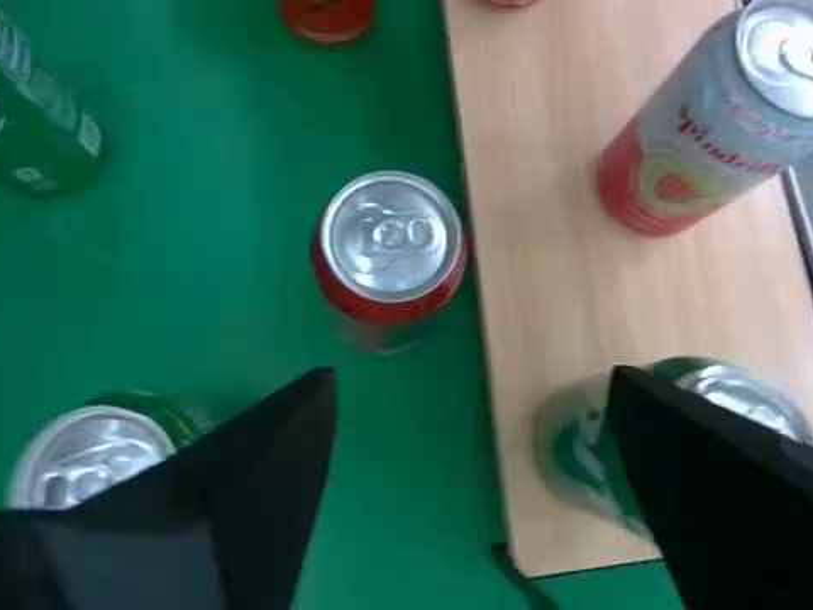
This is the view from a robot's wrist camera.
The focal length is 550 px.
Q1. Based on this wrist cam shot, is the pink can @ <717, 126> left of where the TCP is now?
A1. No

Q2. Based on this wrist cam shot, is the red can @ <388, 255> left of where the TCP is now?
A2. Yes

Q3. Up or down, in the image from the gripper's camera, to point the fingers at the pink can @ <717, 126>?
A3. Up

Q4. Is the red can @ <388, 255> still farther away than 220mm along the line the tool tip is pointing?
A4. No

